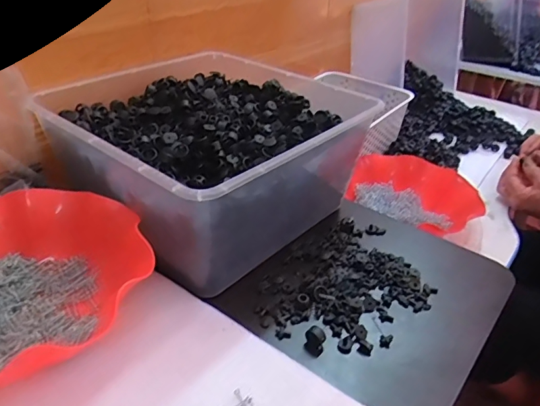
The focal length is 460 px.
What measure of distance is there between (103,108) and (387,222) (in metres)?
0.374

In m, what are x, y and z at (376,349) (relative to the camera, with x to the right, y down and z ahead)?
(0.095, 0.132, 0.410)

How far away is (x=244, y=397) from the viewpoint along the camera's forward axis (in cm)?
34.9

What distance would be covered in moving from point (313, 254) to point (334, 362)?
14.2 centimetres

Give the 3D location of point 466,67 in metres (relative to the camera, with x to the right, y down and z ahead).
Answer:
(0.603, -0.415, 1.402)

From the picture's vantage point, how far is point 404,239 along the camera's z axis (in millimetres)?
540

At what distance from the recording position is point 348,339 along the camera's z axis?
0.414 m

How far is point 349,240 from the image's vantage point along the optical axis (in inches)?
21.22

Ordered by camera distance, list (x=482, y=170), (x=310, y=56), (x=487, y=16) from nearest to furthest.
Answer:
(x=482, y=170)
(x=310, y=56)
(x=487, y=16)

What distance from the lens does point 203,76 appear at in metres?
0.656

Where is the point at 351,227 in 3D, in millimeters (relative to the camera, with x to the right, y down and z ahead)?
(99, 29, 553)

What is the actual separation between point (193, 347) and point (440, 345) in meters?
0.221

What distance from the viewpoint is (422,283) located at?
0.478m

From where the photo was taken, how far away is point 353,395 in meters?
0.366

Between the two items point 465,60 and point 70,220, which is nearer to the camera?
point 70,220

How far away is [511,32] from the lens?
49.69 inches

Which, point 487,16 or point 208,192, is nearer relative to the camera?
point 208,192

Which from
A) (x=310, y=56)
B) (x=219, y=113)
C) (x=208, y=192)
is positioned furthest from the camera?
(x=310, y=56)

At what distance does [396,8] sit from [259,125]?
52.4 cm

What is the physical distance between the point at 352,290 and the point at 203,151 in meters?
0.217

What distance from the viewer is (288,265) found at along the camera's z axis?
49.6cm

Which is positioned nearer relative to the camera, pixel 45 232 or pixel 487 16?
pixel 45 232

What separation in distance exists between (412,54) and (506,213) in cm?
51.9
